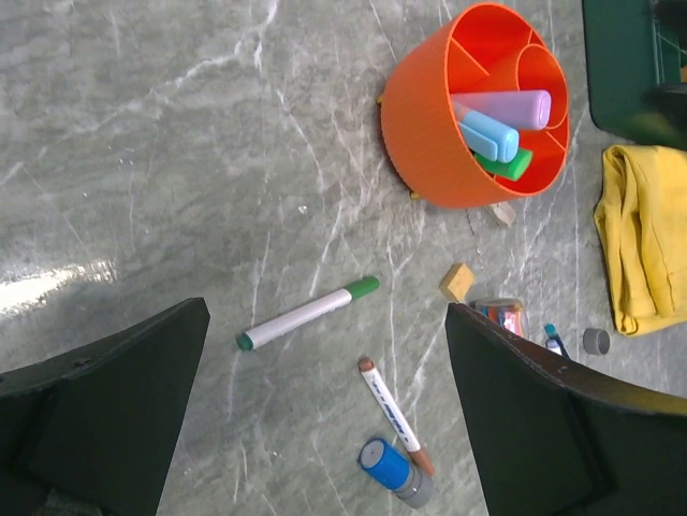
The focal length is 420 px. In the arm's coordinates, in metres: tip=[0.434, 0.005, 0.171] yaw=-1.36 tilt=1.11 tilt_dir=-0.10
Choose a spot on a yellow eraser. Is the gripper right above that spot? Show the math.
Yellow eraser: pixel (458, 280)
Going straight down, the gripper lands at: (213, 313)
Offset right in the picture: about 0.221 m
Offset up in the picture: about 0.034 m
Picture right, in the arm's axes = (cos(yaw), sin(yaw)) = (cos(-1.36), sin(-1.36)) = (0.209, -0.978)
Picture up, in the arm's axes = (-sin(yaw), cos(yaw)) = (0.978, 0.209)
Move = offset right * picture right + offset up * picture up = 0.221 * (0.209, -0.978) + 0.034 * (0.978, 0.209) = (0.079, -0.209) m
Target = tip + move = (0.434, 0.005) + (0.079, -0.209) = (0.513, -0.204) m
Length of the move = sqrt(0.079^2 + (-0.209)^2) = 0.223 m
Lined up (within 0.02 m)? 0.223 >= 0.02, so no
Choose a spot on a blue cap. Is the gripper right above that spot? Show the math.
Blue cap: pixel (384, 464)
Going straight down, the gripper lands at: (213, 313)
Offset right in the picture: about 0.129 m
Offset up in the picture: about -0.111 m
Picture right, in the arm's axes = (cos(yaw), sin(yaw)) = (cos(-1.36), sin(-1.36)) = (0.209, -0.978)
Picture up, in the arm's axes = (-sin(yaw), cos(yaw)) = (0.978, 0.209)
Move = offset right * picture right + offset up * picture up = 0.129 * (0.209, -0.978) + (-0.111) * (0.978, 0.209) = (-0.082, -0.149) m
Target = tip + move = (0.434, 0.005) + (-0.082, -0.149) = (0.352, -0.144) m
Length of the move = sqrt((-0.082)^2 + (-0.149)^2) = 0.170 m
Lined up (within 0.02 m)? 0.170 >= 0.02, so no
